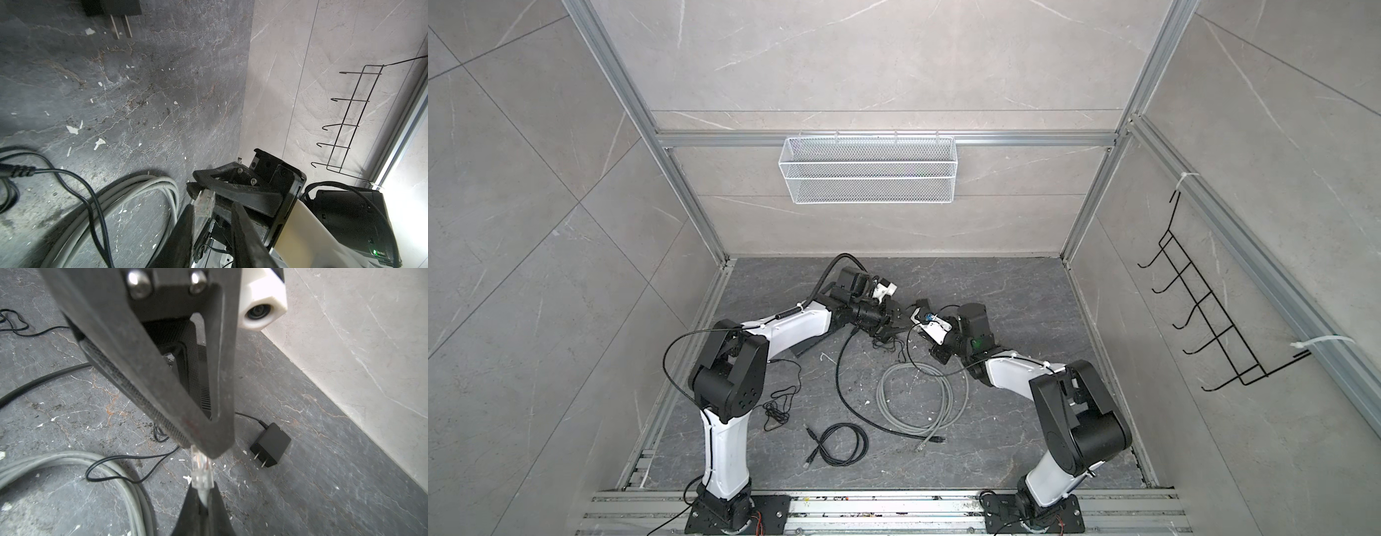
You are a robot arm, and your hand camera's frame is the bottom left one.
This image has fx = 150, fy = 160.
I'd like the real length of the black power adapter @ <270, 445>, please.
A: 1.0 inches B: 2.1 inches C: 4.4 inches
B
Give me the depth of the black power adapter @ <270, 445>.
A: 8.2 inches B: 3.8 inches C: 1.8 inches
A
